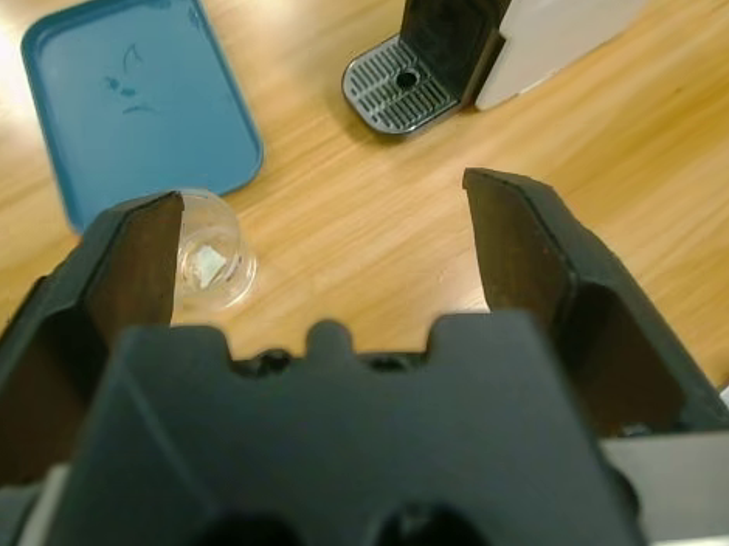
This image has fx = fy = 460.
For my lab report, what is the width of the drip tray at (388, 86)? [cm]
approx. 8.2 centimetres

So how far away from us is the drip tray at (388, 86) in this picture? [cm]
approx. 38.6 centimetres

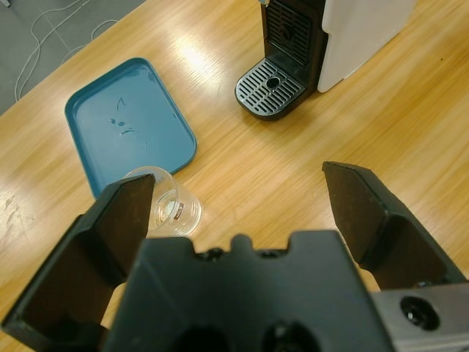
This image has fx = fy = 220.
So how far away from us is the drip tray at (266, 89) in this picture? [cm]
approx. 30.3 centimetres

